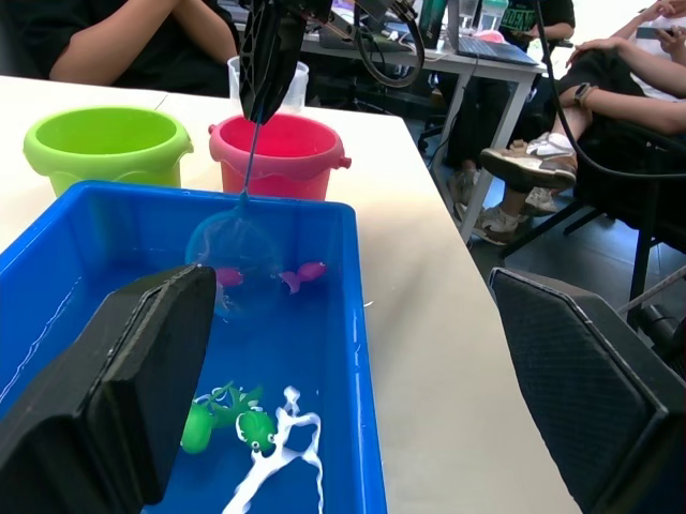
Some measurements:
Depth to the laptop desk at x=504, y=66, please. Answer in centimeters.
About 110.4 centimetres
Depth of the spot at pixel x=302, y=455 from the viewer, in centimeters?
About 21.4 centimetres
For my depth test, please say which of the spot at pixel x=212, y=45 and the spot at pixel x=326, y=238 is the farther object.
The spot at pixel x=212, y=45
From where this photo was taken, how far away is the spot at pixel x=671, y=77, in centimeters?
About 105.5 centimetres
How far back from the lens is the spot at pixel x=262, y=211, in centimeters?
About 29.4 centimetres
Tell me the distance from the camera to the spot at pixel x=673, y=142. Answer in centimeters.
About 100.3 centimetres
the depth at the spot at pixel x=49, y=25, in centimeters?
About 79.3 centimetres
